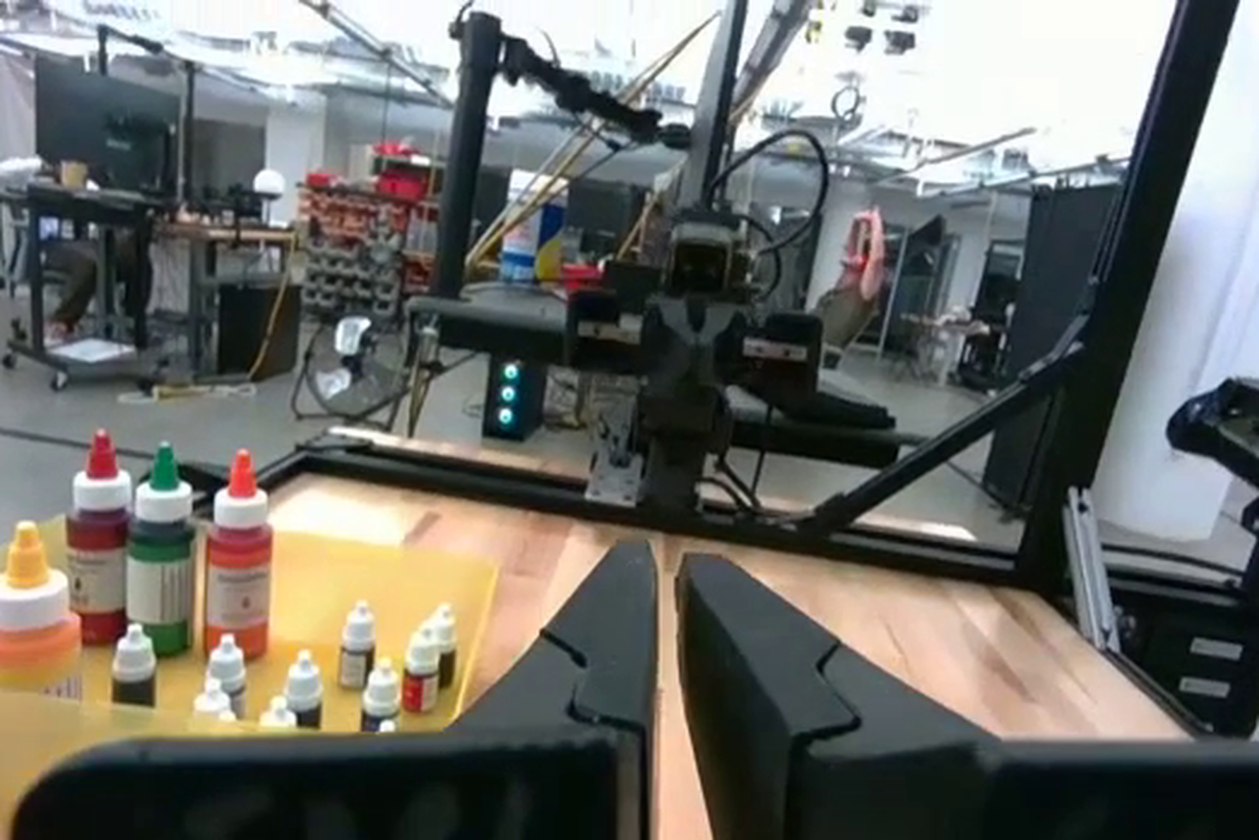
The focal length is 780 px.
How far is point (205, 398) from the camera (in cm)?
296.1
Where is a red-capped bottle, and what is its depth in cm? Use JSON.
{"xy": [237, 614], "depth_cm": 42.0}
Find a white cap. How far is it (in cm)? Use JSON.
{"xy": [304, 687], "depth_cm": 35.9}
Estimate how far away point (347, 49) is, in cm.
396.8
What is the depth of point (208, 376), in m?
3.142
